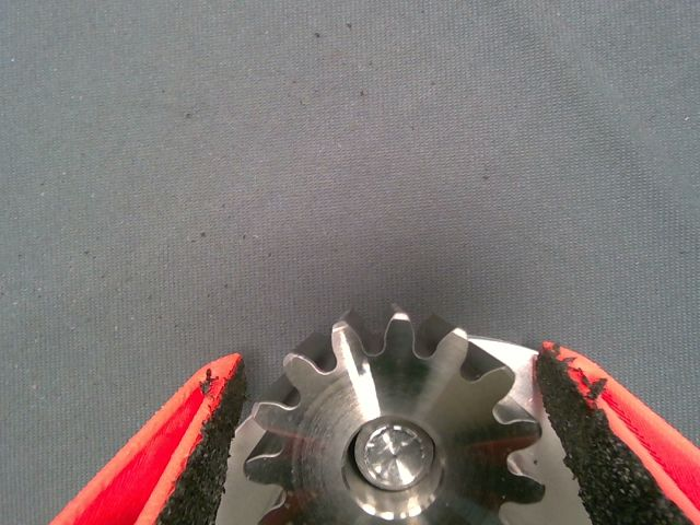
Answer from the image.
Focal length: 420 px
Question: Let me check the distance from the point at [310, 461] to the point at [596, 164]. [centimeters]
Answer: 10 centimeters

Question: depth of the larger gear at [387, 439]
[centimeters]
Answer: 8 centimeters

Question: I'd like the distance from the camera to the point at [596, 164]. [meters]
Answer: 0.11 meters

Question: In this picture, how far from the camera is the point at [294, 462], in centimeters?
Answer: 8 centimeters

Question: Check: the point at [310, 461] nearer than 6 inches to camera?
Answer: yes

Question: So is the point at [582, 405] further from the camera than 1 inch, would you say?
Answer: yes

